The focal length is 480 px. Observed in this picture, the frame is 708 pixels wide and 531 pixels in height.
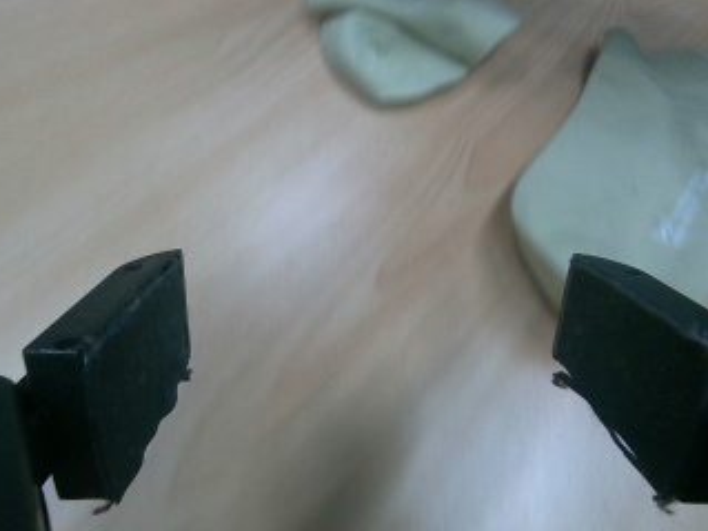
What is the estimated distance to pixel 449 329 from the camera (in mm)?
162

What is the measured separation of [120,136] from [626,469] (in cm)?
20.9

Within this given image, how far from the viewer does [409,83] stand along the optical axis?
0.726 feet

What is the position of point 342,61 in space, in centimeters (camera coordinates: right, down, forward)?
(-0.5, -9.3, 21.9)

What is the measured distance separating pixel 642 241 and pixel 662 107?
83 mm

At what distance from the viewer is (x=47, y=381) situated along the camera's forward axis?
2.42 inches

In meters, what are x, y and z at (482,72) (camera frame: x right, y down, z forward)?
(0.061, -0.092, 0.233)

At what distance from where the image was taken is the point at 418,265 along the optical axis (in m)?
0.173

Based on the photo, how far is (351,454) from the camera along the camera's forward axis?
0.451 feet

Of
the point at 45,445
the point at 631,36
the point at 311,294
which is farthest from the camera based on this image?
the point at 631,36

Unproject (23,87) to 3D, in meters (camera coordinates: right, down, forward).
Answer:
(-0.137, -0.074, 0.191)

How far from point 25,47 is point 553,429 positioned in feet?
0.843

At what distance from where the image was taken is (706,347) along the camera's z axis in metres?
0.068

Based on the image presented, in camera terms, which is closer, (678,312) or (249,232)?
(678,312)

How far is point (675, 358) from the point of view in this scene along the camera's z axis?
0.072 meters

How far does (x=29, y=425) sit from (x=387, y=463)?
9.9 centimetres

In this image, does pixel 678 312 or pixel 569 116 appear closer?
pixel 678 312

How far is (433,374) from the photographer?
153mm

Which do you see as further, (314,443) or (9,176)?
(9,176)

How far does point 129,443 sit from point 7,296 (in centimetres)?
10.7

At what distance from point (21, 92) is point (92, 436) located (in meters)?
0.187

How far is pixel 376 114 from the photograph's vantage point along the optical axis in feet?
0.685

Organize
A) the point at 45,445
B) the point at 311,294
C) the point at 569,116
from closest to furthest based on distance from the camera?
1. the point at 45,445
2. the point at 311,294
3. the point at 569,116
